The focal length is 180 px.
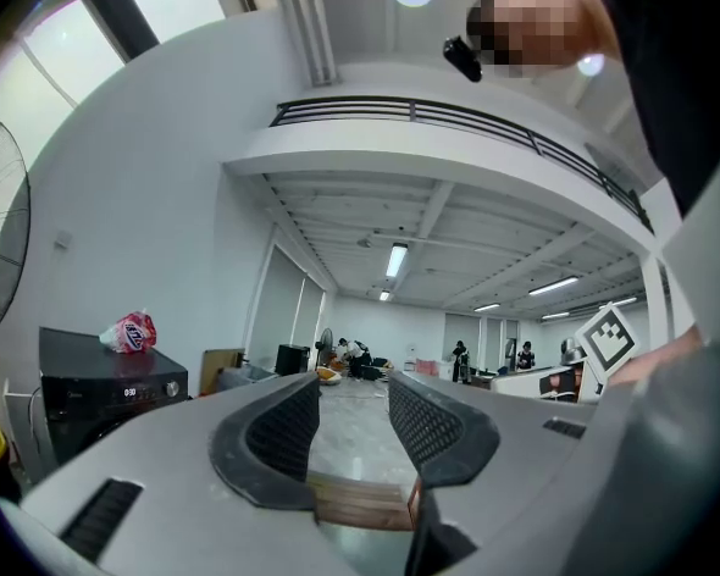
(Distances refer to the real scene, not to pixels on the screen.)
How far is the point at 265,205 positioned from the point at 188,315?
1.552 m

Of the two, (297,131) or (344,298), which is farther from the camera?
(344,298)

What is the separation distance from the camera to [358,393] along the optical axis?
159.68 inches

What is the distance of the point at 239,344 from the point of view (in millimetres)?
1963

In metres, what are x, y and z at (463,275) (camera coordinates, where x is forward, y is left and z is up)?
(3.677, -2.219, 0.273)

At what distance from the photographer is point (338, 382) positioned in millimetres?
4623

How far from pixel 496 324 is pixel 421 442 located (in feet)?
24.394

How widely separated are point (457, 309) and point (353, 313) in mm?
3431

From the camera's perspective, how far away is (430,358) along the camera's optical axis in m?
5.497

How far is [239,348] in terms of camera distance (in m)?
1.944

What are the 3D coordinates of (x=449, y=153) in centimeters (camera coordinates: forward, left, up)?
(108.5, -65.6, 97.6)

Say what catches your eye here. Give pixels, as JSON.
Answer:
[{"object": "washing machine", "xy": [106, 396]}, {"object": "small dial", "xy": [167, 388]}]

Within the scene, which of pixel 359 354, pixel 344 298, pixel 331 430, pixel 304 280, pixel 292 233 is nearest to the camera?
pixel 331 430

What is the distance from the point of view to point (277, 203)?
2224mm

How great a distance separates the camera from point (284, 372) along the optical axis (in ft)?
8.504

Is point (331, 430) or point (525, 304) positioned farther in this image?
point (525, 304)

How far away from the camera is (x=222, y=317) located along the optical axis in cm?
166.0

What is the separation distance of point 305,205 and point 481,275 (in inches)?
142.88
